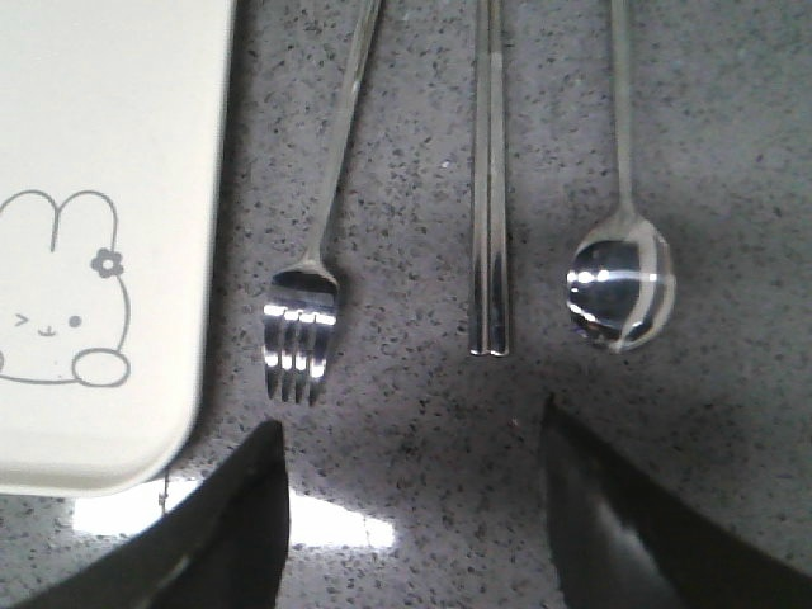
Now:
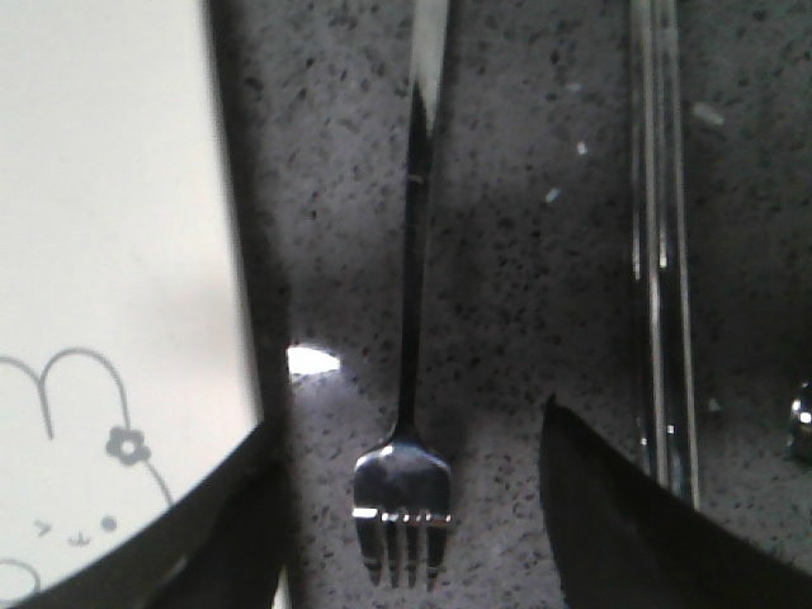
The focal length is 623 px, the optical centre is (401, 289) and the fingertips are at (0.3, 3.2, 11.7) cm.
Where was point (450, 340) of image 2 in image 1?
[353, 222]
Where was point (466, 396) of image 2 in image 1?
[358, 261]
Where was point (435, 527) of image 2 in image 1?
[322, 333]
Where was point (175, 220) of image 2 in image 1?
[184, 120]
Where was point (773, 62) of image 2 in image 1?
[558, 84]
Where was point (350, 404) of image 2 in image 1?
[277, 257]
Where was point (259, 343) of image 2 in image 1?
[221, 206]
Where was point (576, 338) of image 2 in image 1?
[436, 230]
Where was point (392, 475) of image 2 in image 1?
[298, 287]
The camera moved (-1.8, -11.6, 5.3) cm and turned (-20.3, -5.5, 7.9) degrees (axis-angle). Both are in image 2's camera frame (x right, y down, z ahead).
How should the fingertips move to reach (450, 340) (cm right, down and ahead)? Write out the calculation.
Same point in image 1: (353, 222)
Lens distortion: small
Without the rotation = (353, 222) rotated by (20.3, 5.5, -7.9) degrees = (385, -15)
Parallax in y = -15 − 340 = -355 px
Pixels from centre = -15 − 289 = -304 px
Depth = (focal length × move down − pixels from centre × move ahead) ÷ parallax = (623 × (-11.6) − (-304) × 5.3) ÷ (-355) = (-7226.8 − (-1611.2)) ÷ (-355) = -5615.6 ÷ (-355) = 15.8 cm
Right of the camera = (x − centre x) × depth ÷ focal length = (450 − 401) × 15.8 ÷ 623 = 1.2 cm
Down from the camera = (y − centre y) × depth ÷ focal length = (340 − 289) × 15.8 ÷ 623 = 1.3 cm
From the fingertips = (right, down, depth) − fingertips = (1.2, 1.3, 15.8) − (0.3, 3.2, 11.7) = (0.9, -1.9, 4.1) cm
Between the fingers? no
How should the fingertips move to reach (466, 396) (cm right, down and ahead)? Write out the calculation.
Same point in image 1: (358, 261)
Lens distortion: small
Without the rotation = (358, 261) rotated by (20.3, 5.5, -7.9) degrees = (397, 30)
Parallax in y = 30 − 396 = -366 px
Pixels from centre = 30 − 289 = -259 px
Depth = (focal length × move down − pixels from centre × move ahead) ÷ parallax = (623 × (-11.6) − (-259) × 5.3) ÷ (-366) = (-7226.8 − (-1372.7)) ÷ (-366) = -5854.1 ÷ (-366) = 16.0 cm
Right of the camera = (x − centre x) × depth ÷ focal length = (466 − 401) × 16.0 ÷ 623 = 1.7 cm
Down from the camera = (y − centre y) × depth ÷ focal length = (396 − 289) × 16.0 ÷ 623 = 2.7 cm
From the fingertips = (right, down, depth) − fingertips = (1.7, 2.7, 16.0) − (0.3, 3.2, 11.7) = (1.4, -0.5, 4.3) cm
Between the fingers? no
